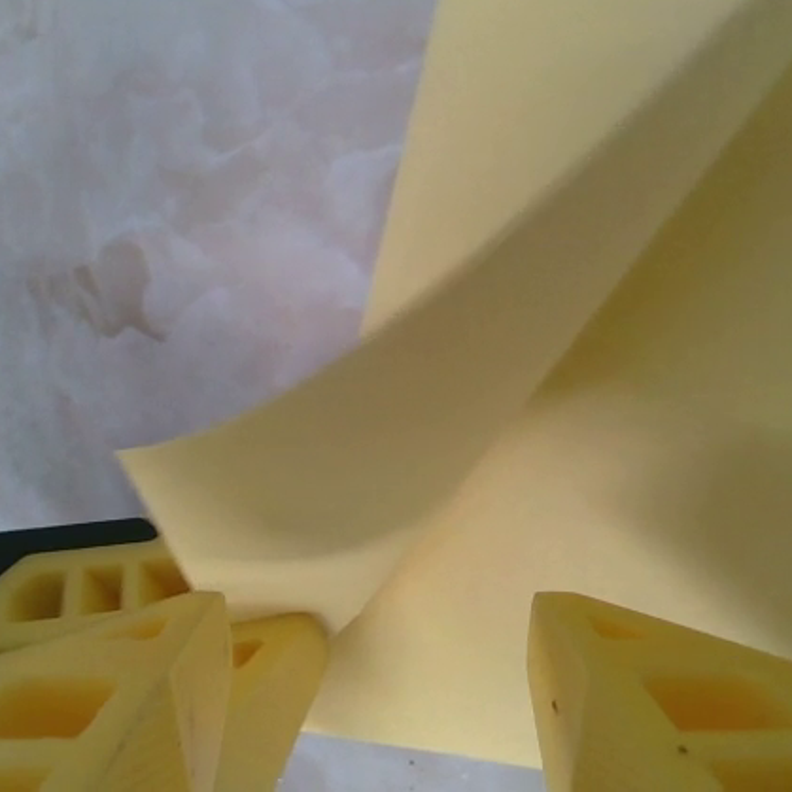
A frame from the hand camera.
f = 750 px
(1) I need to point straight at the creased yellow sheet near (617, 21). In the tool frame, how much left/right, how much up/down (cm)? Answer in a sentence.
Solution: To line the gripper up with the creased yellow sheet near (617, 21) in its own frame, it should move 3.1 centimetres right and 6.9 centimetres up.
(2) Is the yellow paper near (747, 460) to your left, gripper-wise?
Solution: Nope.
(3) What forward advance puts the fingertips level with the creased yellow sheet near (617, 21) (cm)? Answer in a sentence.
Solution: In the pointing direction, the distance still to close between the jaws and the creased yellow sheet near (617, 21) is 3.8 centimetres.
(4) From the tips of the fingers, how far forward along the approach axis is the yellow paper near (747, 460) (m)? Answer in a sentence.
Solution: The along-axis distance from the fingertips to the yellow paper near (747, 460) works out to 0.012 metres.
